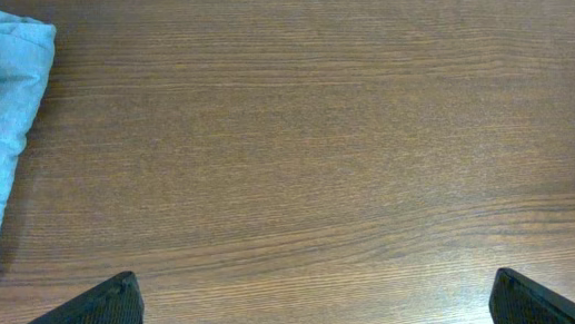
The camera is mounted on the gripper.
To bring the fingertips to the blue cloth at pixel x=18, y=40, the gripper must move 235 millimetres to the left, 35 millimetres up and 220 millimetres forward.
